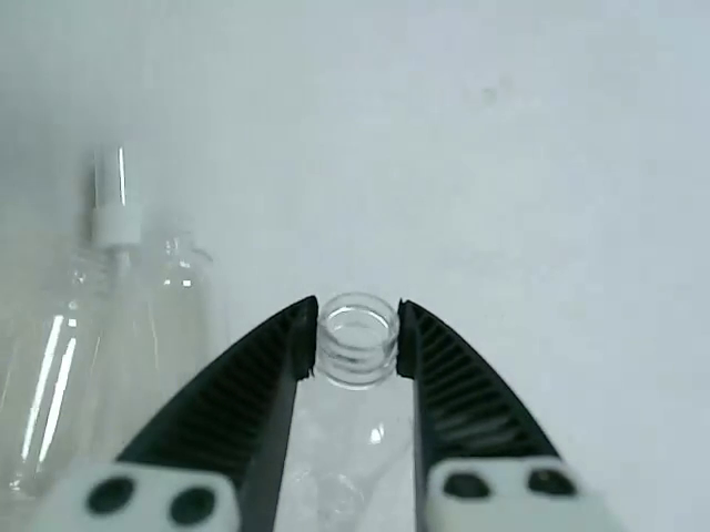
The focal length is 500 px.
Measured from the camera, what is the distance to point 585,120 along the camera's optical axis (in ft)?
0.995

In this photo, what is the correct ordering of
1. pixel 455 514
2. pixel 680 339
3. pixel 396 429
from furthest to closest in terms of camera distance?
pixel 680 339 > pixel 396 429 > pixel 455 514

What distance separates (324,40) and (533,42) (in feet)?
0.406

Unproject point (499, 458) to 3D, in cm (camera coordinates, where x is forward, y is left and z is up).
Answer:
(8.4, -2.3, -3.2)

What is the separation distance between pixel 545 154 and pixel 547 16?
0.081 m

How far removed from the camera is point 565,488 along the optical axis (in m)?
0.077

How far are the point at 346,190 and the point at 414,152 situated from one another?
44mm

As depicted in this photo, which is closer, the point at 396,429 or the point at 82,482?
the point at 82,482

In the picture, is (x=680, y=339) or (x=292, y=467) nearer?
(x=292, y=467)

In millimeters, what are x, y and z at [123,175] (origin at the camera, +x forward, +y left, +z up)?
(232, 111, 42)

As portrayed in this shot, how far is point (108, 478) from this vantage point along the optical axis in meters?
0.075

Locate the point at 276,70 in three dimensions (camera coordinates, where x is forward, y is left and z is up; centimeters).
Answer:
(25.3, 4.4, 9.9)

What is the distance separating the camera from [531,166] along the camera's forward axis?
294mm

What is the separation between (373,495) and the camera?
0.885 ft

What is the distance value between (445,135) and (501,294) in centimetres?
9.6

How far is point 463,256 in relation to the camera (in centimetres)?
28.4

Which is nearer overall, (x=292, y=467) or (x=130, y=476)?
(x=130, y=476)

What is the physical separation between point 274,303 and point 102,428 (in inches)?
3.72

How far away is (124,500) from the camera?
72mm

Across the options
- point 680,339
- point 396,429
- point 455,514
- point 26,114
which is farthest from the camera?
point 680,339

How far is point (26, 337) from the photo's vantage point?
221 millimetres

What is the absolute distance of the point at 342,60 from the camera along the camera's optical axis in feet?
0.859

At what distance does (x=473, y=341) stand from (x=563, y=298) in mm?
65
